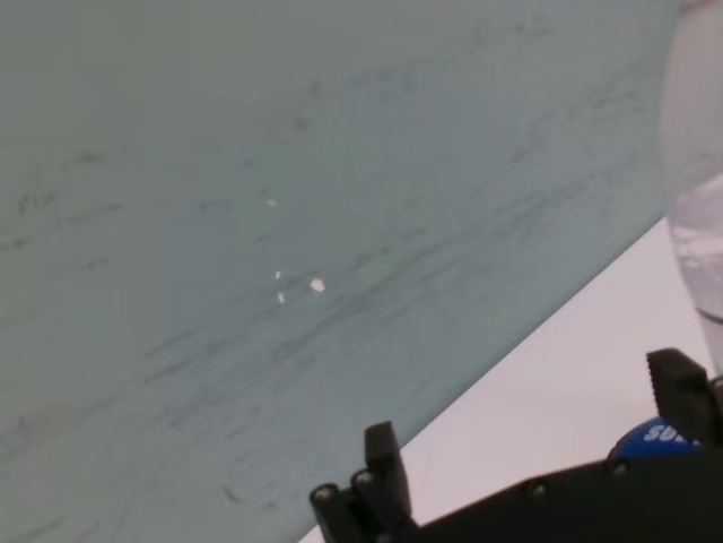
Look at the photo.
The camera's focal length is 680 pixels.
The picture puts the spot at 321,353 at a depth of 421 mm.
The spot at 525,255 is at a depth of 538 mm.
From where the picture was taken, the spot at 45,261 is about 327 mm away.
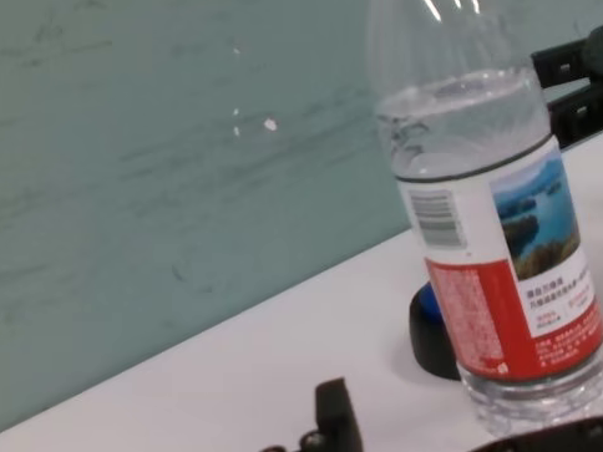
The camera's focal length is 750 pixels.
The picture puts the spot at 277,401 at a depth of 427 mm.
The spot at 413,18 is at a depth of 273 mm.
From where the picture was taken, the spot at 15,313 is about 513 mm away.
